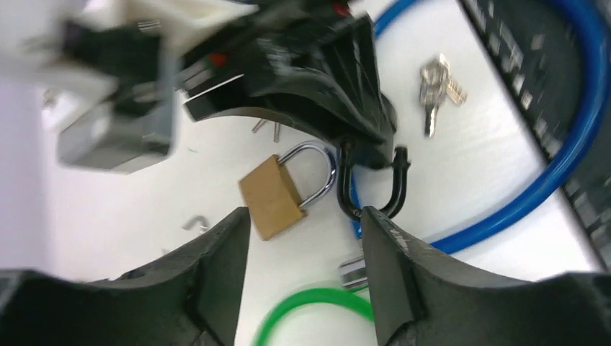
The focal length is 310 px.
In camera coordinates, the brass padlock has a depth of 11 in.
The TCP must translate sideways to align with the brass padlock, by 1 in to the left.
